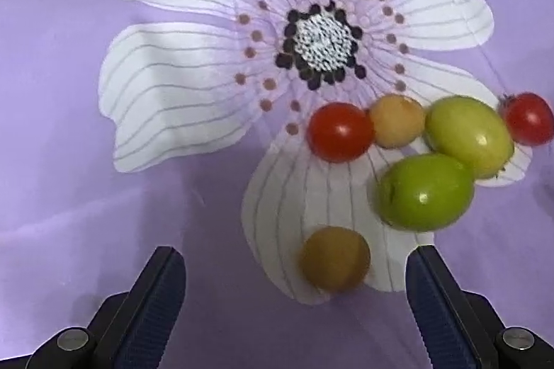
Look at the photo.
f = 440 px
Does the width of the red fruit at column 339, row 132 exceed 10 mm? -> yes
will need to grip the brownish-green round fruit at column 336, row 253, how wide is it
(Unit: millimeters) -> I'd put it at 26 mm.
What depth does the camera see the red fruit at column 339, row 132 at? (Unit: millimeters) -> Estimated at 186 mm.
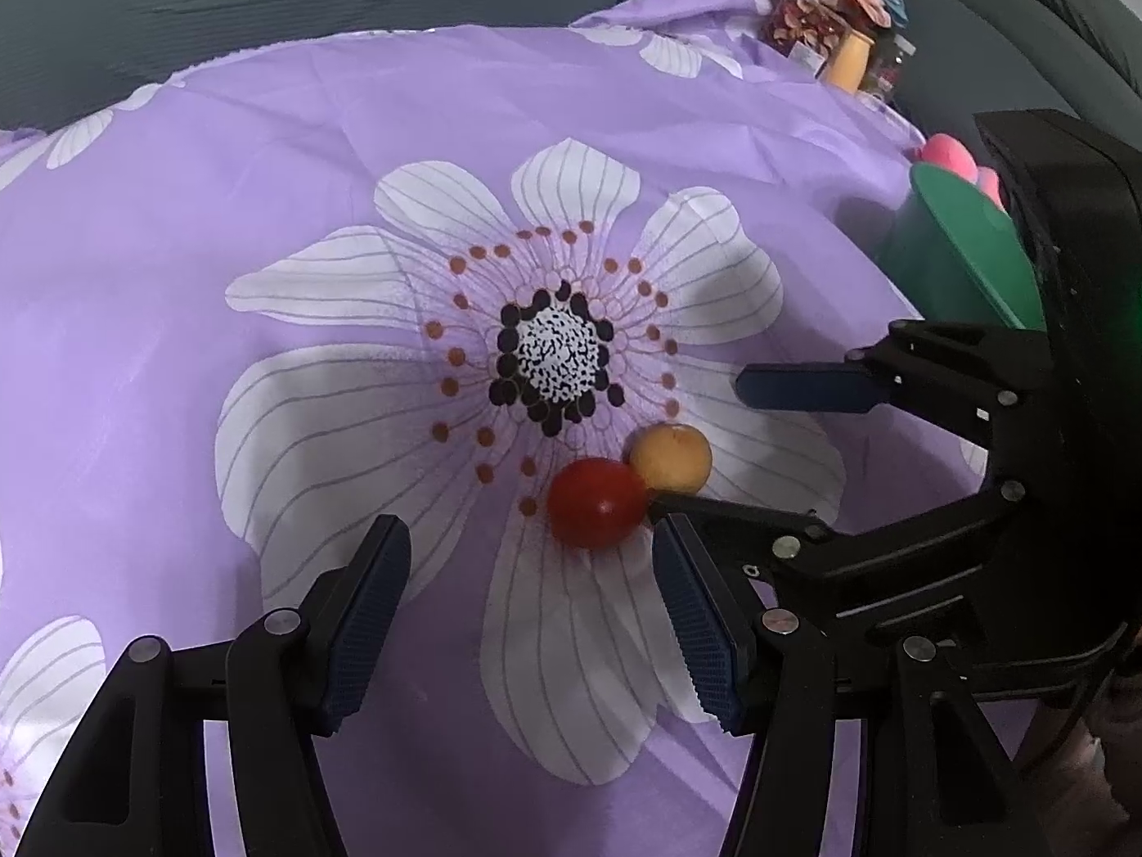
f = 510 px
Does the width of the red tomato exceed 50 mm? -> no
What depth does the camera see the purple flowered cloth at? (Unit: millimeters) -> Estimated at 146 mm.
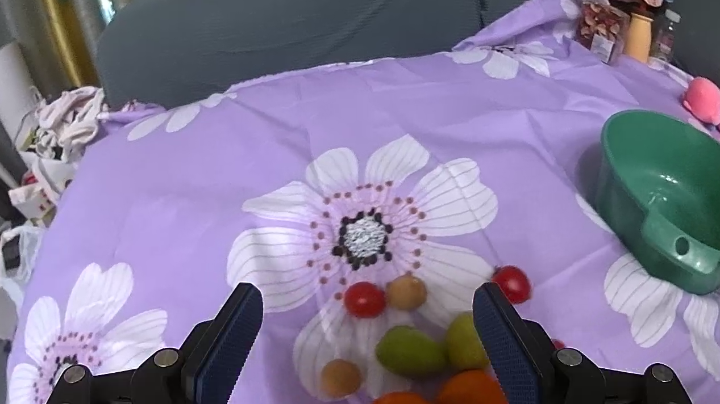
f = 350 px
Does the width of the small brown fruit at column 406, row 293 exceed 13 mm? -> yes
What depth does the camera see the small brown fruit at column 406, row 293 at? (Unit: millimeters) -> Estimated at 235 mm.
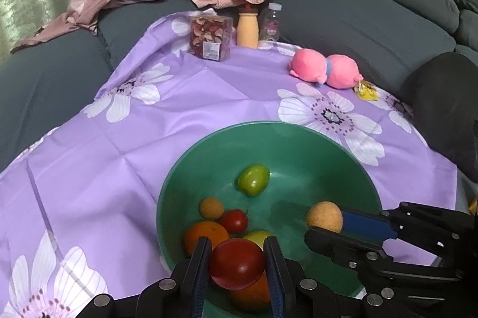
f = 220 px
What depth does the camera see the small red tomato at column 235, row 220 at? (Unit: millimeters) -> Estimated at 230 mm.
